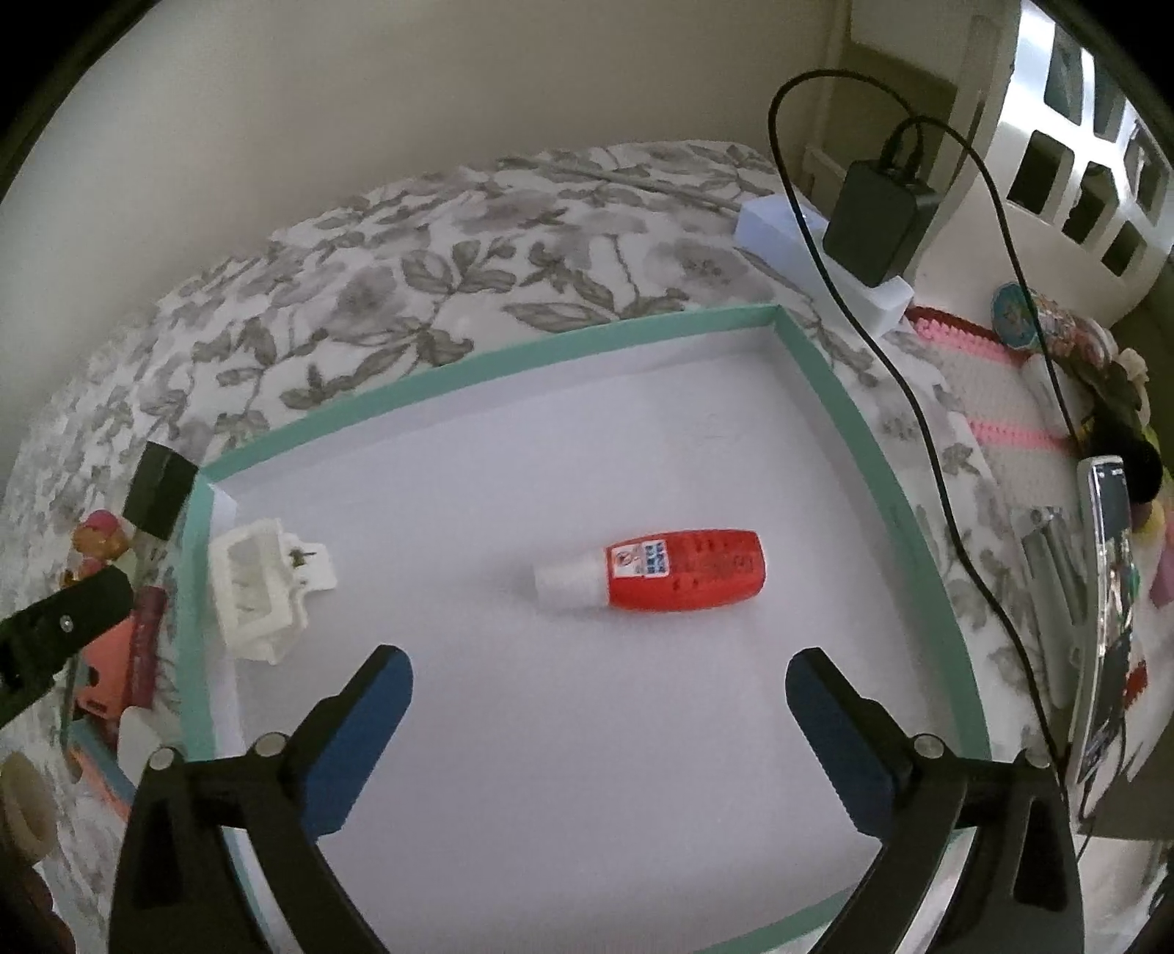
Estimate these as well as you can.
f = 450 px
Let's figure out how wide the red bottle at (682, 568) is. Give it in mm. 23 millimetres.
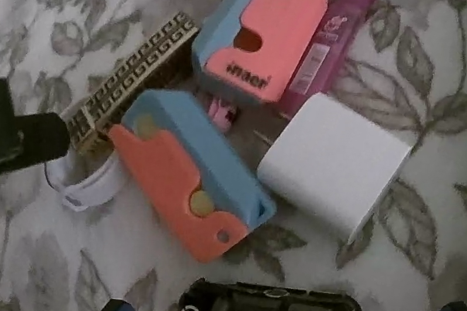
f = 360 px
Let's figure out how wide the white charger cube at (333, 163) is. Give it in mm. 40 millimetres.
